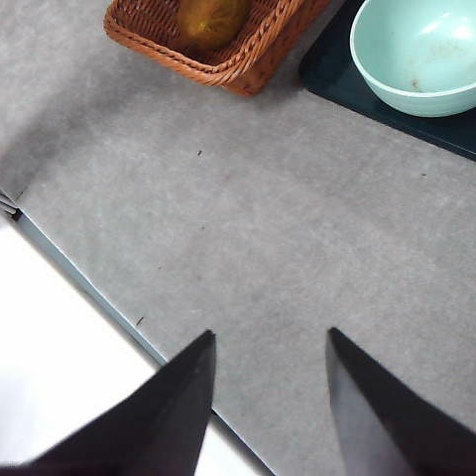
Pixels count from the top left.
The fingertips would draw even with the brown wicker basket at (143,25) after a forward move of 39.6 cm.
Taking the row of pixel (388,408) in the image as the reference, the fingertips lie above it.
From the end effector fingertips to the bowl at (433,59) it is 31.3 cm.
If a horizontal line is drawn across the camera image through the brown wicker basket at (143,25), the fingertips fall below it.
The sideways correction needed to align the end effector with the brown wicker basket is 12.7 cm left.
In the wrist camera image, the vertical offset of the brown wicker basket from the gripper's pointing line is 10.7 cm up.
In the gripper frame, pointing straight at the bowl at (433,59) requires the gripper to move up.
